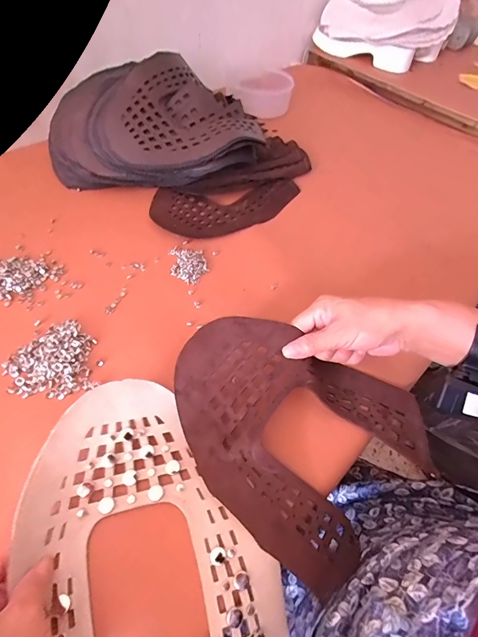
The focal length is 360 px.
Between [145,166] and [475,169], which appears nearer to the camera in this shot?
[145,166]

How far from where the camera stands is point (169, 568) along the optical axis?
0.263 metres

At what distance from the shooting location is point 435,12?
0.672 m

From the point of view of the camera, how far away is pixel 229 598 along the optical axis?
0.254 m

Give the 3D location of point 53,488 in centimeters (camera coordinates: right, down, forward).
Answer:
(-14.1, 13.0, 27.1)

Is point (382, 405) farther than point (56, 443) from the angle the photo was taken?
Yes

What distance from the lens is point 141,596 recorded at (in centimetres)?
25.2

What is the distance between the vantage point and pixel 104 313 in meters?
0.403

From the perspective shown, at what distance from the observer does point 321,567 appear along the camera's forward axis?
286mm

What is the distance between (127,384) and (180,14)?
726 mm

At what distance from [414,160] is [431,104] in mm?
113

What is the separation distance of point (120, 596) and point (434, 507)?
1.072 feet

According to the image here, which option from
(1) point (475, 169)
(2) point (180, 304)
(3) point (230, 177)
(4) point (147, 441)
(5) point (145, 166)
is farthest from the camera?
(1) point (475, 169)

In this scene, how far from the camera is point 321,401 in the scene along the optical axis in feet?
1.129

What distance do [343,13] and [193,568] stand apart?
99.6cm

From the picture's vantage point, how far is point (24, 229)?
472mm

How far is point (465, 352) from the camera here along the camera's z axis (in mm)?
307

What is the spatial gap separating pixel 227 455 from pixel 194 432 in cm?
3.4

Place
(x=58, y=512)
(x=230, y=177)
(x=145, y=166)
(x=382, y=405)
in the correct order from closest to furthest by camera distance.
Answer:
(x=58, y=512)
(x=382, y=405)
(x=145, y=166)
(x=230, y=177)

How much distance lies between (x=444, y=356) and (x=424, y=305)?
0.052 metres

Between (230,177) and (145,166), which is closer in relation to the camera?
(145,166)

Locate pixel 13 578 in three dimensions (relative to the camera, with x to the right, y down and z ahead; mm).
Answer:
(-147, 169, 231)

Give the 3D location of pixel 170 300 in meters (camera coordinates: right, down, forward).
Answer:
(-0.081, -0.021, 0.423)
